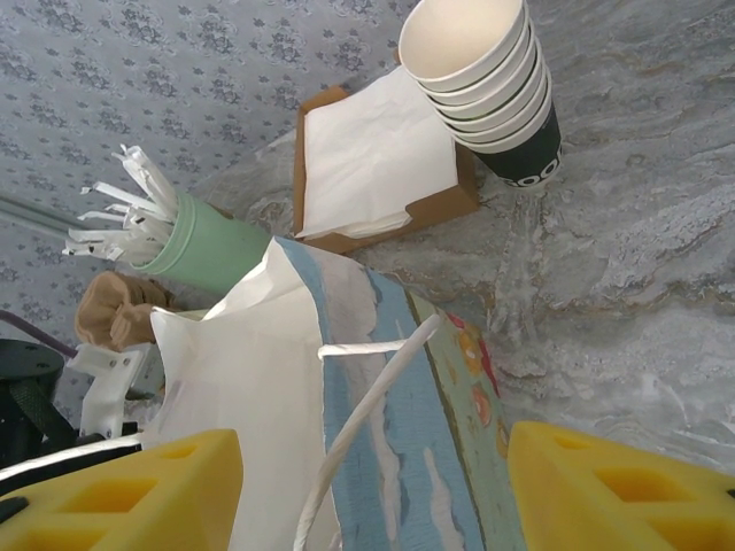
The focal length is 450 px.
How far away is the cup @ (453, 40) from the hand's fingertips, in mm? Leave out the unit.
334
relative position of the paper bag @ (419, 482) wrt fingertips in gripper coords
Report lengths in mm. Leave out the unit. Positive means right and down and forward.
[25, 119, 91]
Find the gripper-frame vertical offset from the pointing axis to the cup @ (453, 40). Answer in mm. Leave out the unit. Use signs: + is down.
-90
